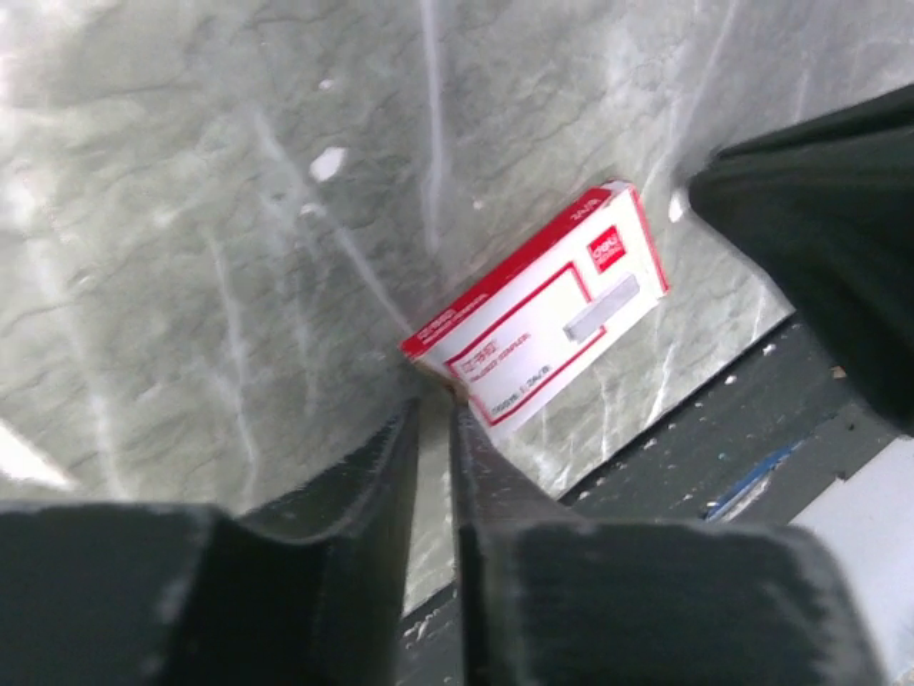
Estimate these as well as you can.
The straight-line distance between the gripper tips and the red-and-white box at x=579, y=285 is 51 mm.
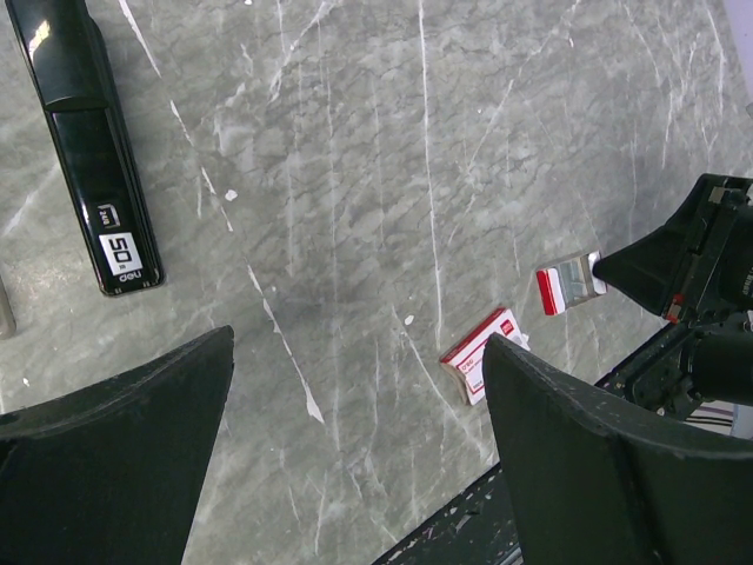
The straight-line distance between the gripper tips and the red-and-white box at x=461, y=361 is 194 mm.
